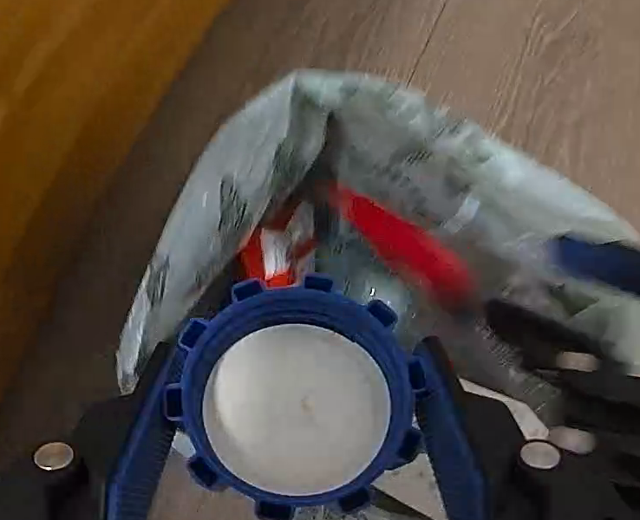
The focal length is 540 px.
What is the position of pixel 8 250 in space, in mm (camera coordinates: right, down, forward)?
(-168, -3, 256)

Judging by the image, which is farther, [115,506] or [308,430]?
[308,430]

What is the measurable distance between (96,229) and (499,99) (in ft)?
1.388

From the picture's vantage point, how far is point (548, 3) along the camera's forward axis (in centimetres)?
57.9

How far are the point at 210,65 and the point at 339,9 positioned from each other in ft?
0.498

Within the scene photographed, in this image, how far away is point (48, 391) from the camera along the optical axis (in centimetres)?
39.7

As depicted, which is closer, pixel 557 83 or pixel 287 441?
pixel 287 441

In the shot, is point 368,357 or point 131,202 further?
point 131,202

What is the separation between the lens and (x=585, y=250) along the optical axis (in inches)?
7.36

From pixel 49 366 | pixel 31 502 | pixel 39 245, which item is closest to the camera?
pixel 31 502

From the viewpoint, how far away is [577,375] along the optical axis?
12.5 centimetres

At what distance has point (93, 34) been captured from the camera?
22.6 centimetres

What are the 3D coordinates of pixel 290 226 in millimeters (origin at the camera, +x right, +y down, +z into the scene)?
(-18, -21, 339)

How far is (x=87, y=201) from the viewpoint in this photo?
1.141 ft

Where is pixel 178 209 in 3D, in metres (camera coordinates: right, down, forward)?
(-0.059, -0.021, 0.216)

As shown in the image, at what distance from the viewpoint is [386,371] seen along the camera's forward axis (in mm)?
116

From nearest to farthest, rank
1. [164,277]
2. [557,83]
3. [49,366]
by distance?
[164,277]
[49,366]
[557,83]

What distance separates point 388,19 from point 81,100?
377 millimetres

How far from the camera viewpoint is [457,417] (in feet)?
0.302

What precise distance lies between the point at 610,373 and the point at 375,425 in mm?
64

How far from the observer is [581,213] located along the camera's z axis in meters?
0.275

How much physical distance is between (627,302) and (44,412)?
17.23 inches

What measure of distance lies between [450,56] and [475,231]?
0.300 m
